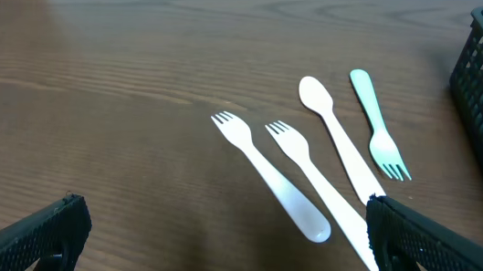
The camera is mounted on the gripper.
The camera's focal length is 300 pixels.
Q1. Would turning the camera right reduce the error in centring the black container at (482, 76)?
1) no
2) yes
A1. 2)

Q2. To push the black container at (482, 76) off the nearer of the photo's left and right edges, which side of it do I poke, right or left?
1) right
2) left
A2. 2)

